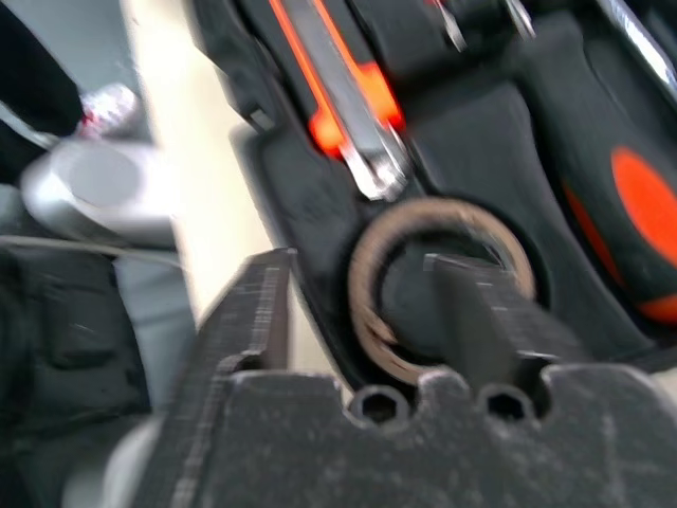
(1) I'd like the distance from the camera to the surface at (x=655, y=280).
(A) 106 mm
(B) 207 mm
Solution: A
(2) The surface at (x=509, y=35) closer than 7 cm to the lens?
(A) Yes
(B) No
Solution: B
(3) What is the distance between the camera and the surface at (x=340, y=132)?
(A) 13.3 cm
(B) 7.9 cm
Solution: A
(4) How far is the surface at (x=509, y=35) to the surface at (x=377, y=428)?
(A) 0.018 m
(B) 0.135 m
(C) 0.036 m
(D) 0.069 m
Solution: B
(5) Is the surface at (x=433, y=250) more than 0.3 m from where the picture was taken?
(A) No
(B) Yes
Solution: A
